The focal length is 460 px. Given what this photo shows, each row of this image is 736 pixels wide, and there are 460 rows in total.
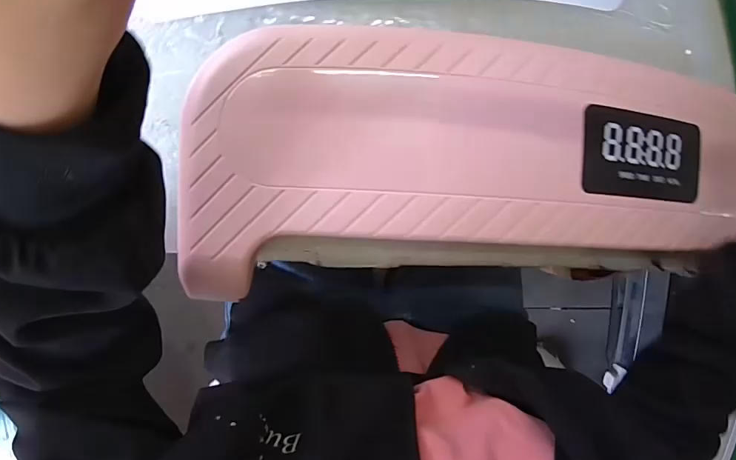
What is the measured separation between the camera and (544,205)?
0.913 ft

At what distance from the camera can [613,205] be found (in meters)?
0.28

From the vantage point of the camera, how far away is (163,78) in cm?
31.3

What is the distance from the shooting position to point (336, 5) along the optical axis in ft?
1.02

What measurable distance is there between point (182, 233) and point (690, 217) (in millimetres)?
369

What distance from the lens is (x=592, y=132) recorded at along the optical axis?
0.27 meters

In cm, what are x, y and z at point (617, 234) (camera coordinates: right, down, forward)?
(17.5, 0.3, 28.5)

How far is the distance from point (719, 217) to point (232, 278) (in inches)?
14.77

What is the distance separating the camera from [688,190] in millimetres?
281

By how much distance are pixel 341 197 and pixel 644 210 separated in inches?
8.44

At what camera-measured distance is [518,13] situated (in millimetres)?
318

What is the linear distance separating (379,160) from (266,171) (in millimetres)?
69

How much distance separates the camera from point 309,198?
274mm

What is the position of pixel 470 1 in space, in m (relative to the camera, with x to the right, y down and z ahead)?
(0.082, -0.176, 0.316)

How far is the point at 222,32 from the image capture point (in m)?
0.31

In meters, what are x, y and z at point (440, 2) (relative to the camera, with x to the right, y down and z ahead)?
(0.058, -0.174, 0.317)
